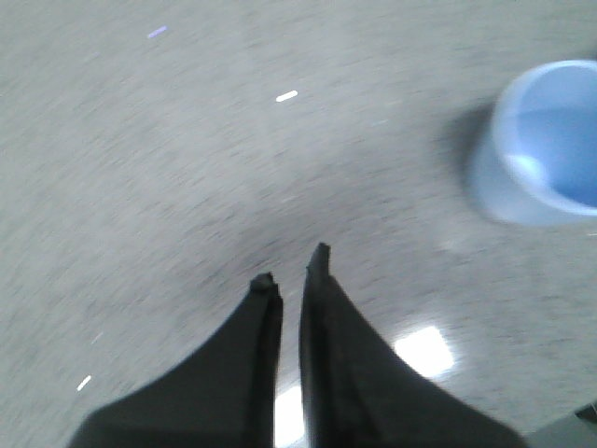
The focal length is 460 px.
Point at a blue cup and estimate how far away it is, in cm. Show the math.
Location: (547, 146)
Edges: (532, 69), (532, 225)
Span in pixels = 225 - 69 = 156 px
Actual span ≈ 8.9 cm
Depth = focal length · actual span / span in pixels = 460 · 8.9 / 156 = 26.2 cm
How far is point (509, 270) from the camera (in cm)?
30.9
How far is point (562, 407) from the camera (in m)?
0.28
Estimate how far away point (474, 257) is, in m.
0.31
